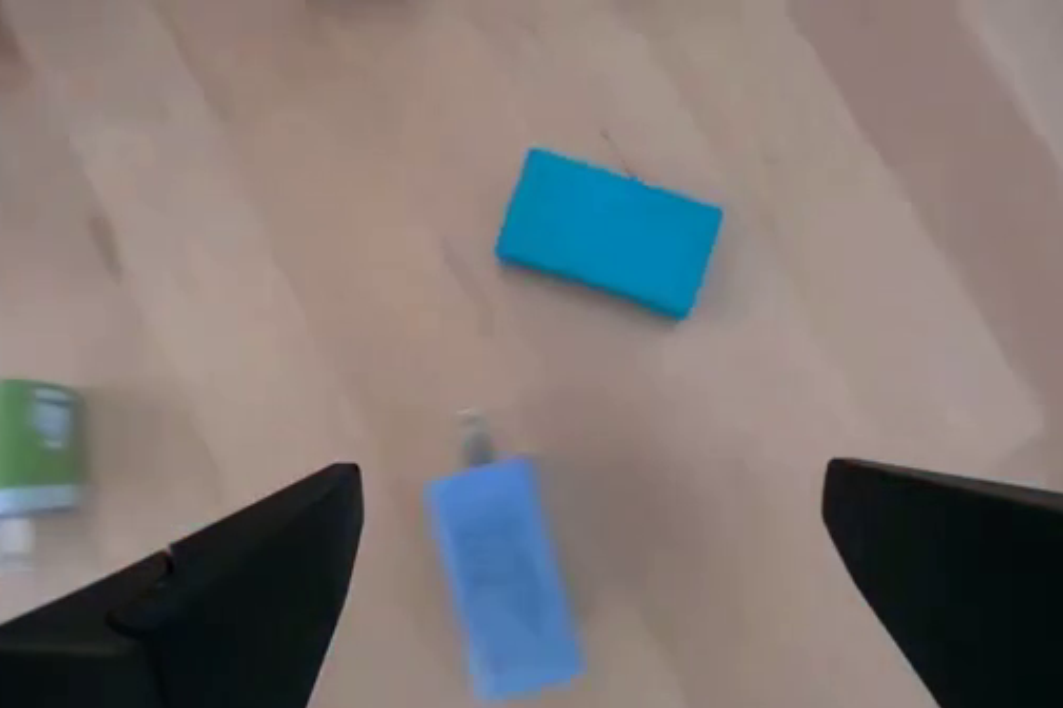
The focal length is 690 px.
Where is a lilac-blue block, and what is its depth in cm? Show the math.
Pixel: (525, 656)
Edge pixels: (474, 469), (532, 691)
Size in pixels = √((532 − 474)² + (691 − 469)²) = 229 px
True size ≈ 5.4 cm
Depth = focal length × true size ÷ size in pixels = 690 × 5.4 ÷ 229 = 16.3 cm
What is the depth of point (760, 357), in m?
0.214
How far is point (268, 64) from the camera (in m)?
0.231
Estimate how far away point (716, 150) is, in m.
0.222
